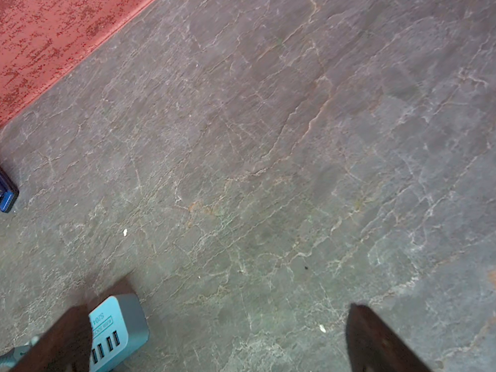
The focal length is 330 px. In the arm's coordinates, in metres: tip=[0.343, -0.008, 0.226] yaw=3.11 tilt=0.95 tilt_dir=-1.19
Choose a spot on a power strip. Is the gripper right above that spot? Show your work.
Power strip: pixel (118, 321)
Going straight down, the gripper lands at: (348, 301)
Error right in the image ≈ -0.213 m
Error up in the image ≈ -0.023 m
Image right, in the arm's axes = (cos(yaw), sin(yaw)) = (cos(3.11), sin(3.11)) = (-1.000, 0.032)
Image up, in the arm's axes = (-sin(yaw), cos(yaw)) = (-0.032, -1.000)
Move = error right × image right + error up × image up = -0.213 × (-1.000, 0.032) + (-0.023) × (-0.032, -1.000) = (0.214, 0.016) m
Goal = tip + move = (0.343, -0.008) + (0.214, 0.016) = (0.557, 0.008) m
Distance to move = √(0.214² + 0.016²) = 0.215 m
Lined up (within 0.02 m)? 0.215 ≥ 0.02, so no
